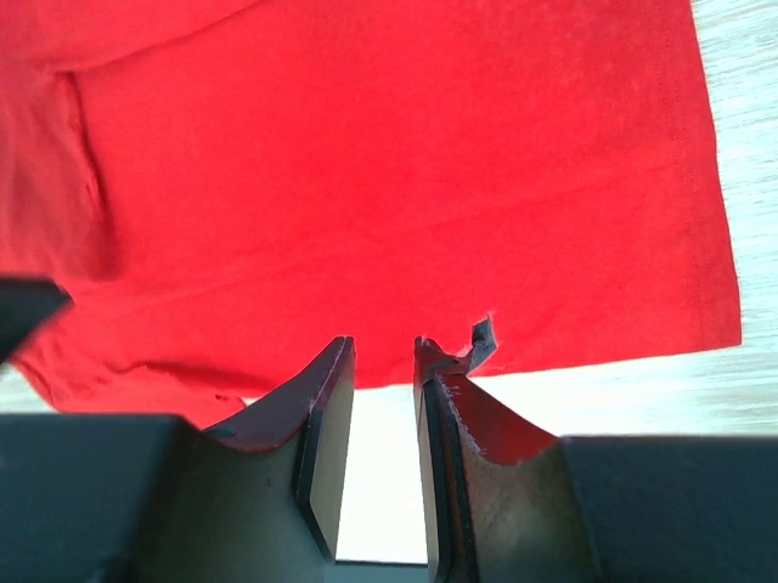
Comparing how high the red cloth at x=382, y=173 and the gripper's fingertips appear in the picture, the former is higher.
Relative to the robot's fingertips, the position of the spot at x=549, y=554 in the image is lower.
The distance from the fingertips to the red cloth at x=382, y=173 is 0.17 metres.
